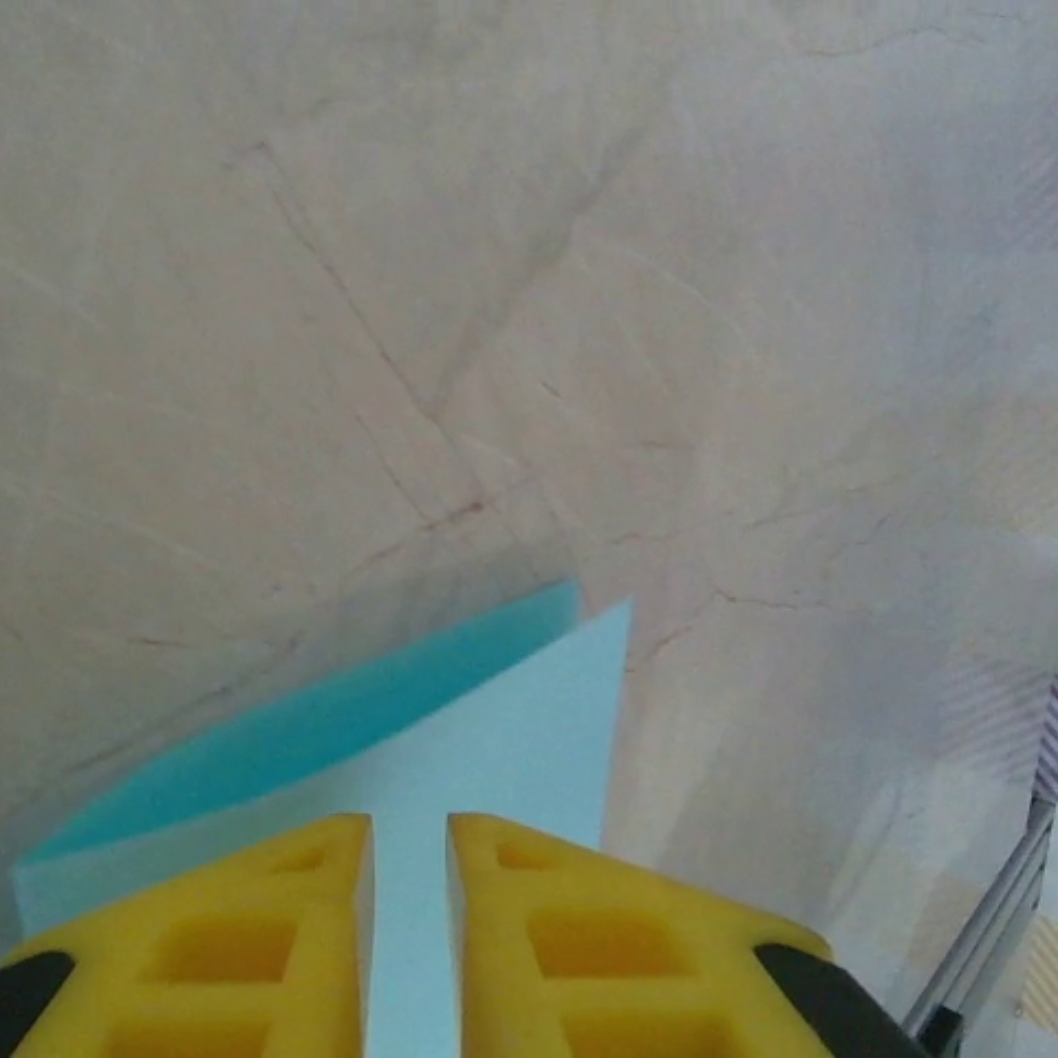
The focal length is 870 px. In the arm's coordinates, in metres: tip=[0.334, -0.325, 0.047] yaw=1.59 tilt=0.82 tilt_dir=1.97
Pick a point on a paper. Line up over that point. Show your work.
Paper: at (519, 743)
Spot straight below the gripper: (266, 781)
Gap right in the image ≈ 0.051 m
Gap up in the image ≈ -0.010 m (measured parallel to the ground, though from here the point appears above the landing spot)
Image right, in the arm's axes = (cos(yaw), sin(yaw)) = (cos(1.59), sin(1.59)) = (-0.019, 1.000)
Image up, in the arm's axes = (-sin(yaw), cos(yaw)) = (-1.000, -0.019)
Move = gap right · image right + gap up · image up = 0.051 · (-0.019, 1.000) + (-0.010) · (-1.000, -0.019) = (0.009, 0.051) m
New position = tip + move = (0.334, -0.325) + (0.009, 0.051) = (0.343, -0.274) m
Distance to move = √(0.009² + 0.051²) = 0.052 m
Lined up before the move (within 0.02 m)? 0.052 ≥ 0.02, so no
